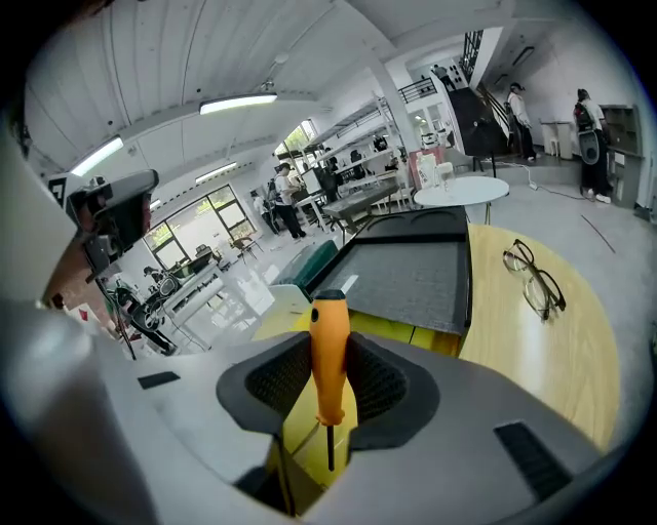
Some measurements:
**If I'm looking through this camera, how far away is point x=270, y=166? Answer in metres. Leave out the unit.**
5.75

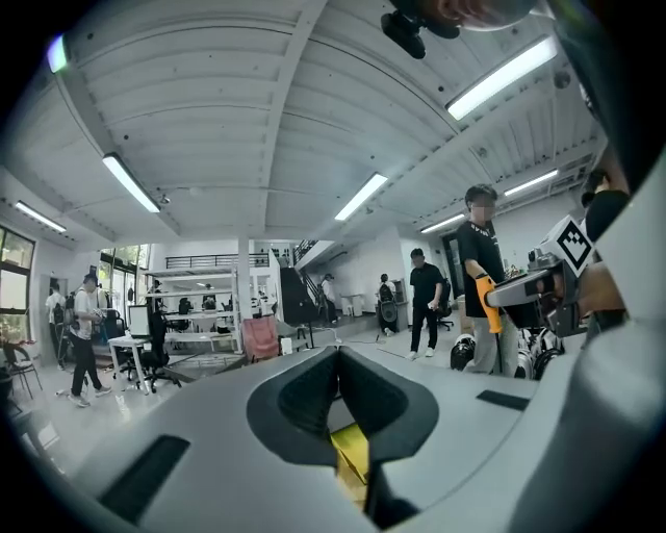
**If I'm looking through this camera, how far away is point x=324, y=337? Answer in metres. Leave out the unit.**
3.63

